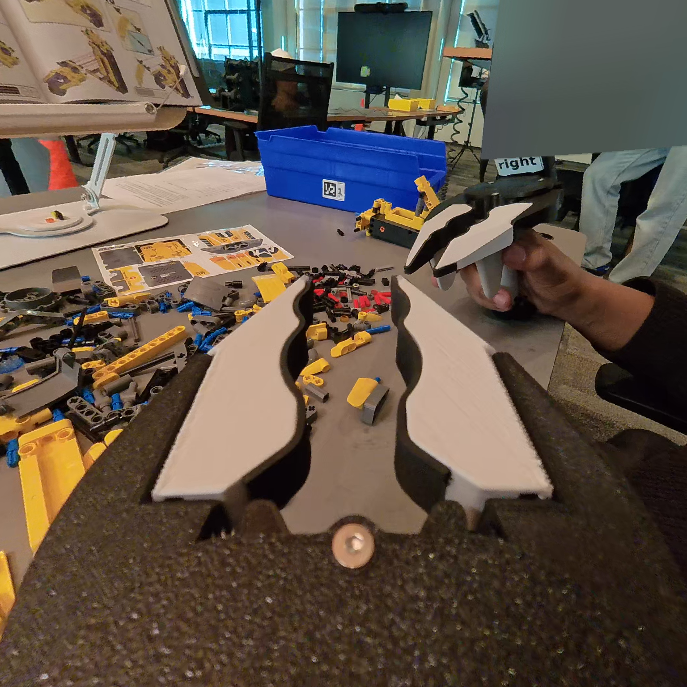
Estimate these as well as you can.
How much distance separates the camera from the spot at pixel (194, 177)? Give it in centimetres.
69 cm

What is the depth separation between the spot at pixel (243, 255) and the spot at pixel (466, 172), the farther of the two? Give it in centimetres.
409 cm

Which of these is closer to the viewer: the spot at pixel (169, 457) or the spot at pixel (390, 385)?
the spot at pixel (169, 457)

